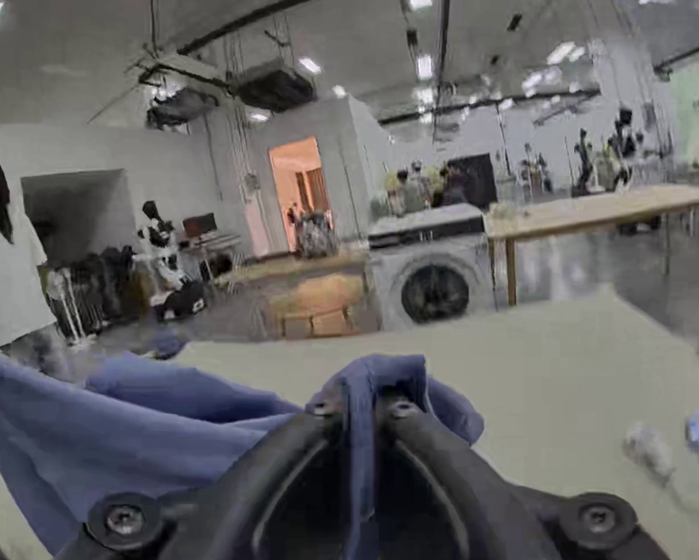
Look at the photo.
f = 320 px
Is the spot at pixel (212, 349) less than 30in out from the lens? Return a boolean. false
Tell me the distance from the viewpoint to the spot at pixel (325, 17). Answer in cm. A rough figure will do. 560
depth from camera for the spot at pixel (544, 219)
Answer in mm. 1515
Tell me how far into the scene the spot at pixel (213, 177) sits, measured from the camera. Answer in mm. 6232
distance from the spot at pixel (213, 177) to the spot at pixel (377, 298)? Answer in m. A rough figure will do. 5.91
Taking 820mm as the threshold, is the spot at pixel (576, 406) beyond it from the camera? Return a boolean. false
